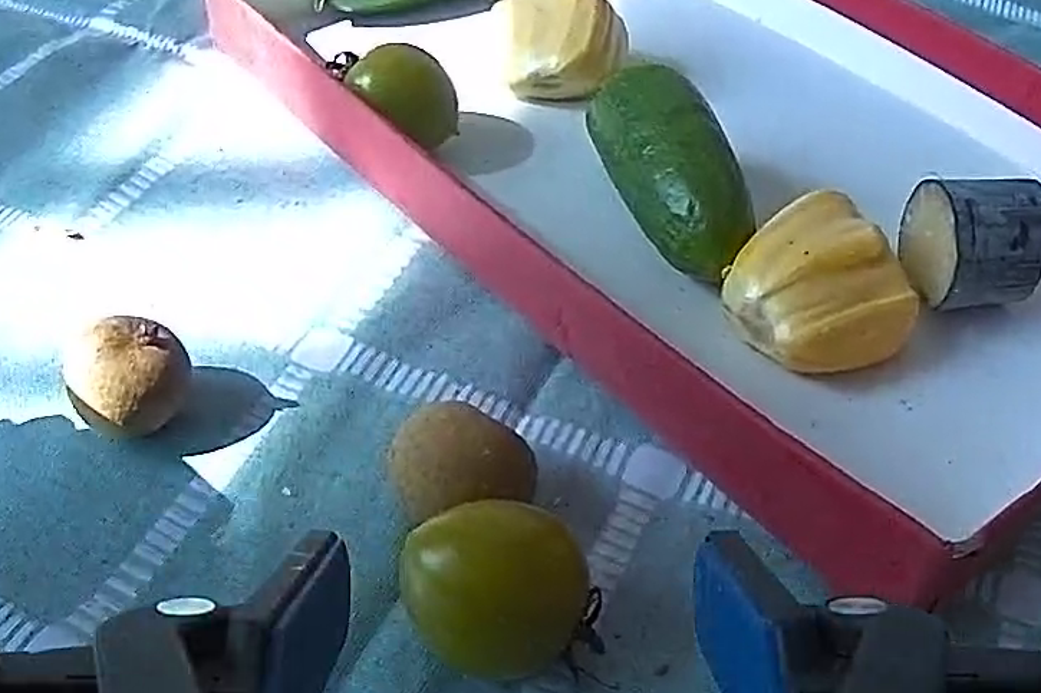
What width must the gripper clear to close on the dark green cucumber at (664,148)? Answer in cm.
Around 3.2 cm.

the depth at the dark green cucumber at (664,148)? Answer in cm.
Around 28.4 cm.

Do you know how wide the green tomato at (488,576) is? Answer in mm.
Around 34 mm.

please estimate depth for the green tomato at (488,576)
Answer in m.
Around 0.190 m.

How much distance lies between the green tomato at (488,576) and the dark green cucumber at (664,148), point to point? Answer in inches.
Around 5.4 in.

